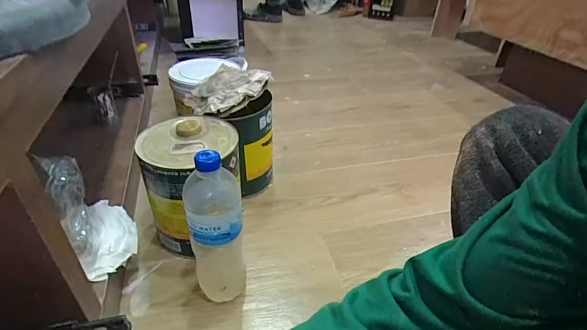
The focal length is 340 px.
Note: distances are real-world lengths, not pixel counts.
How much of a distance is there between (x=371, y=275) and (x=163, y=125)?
45.0 centimetres

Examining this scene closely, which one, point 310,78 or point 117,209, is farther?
point 310,78

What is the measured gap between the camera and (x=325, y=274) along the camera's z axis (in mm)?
604

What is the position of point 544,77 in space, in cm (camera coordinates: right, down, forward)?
(94.6, -33.1, 128.6)

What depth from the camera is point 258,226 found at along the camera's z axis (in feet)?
2.266

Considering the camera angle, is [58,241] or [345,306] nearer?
[345,306]

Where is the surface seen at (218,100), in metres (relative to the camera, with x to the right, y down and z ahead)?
(-0.136, -0.118, 0.620)

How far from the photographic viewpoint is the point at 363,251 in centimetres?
65.4

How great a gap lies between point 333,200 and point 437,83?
934 millimetres

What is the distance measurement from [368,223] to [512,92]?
38.47 inches

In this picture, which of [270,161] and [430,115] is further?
[430,115]

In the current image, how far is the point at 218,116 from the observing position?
619 mm

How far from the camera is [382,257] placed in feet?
2.089

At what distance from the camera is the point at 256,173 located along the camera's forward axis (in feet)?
2.414

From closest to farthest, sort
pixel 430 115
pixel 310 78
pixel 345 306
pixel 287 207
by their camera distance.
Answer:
pixel 345 306 → pixel 287 207 → pixel 430 115 → pixel 310 78

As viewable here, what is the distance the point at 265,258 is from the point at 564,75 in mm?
1318

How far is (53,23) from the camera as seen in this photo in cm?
31.8

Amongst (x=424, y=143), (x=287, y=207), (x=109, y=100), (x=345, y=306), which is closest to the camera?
(x=345, y=306)

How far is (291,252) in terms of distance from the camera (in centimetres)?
65.1

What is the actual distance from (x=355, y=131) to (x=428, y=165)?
0.232 meters

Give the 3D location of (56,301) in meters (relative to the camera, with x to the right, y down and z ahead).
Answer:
(-0.262, 0.151, 0.375)

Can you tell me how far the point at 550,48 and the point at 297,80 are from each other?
834 millimetres

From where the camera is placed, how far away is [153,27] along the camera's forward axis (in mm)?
1355
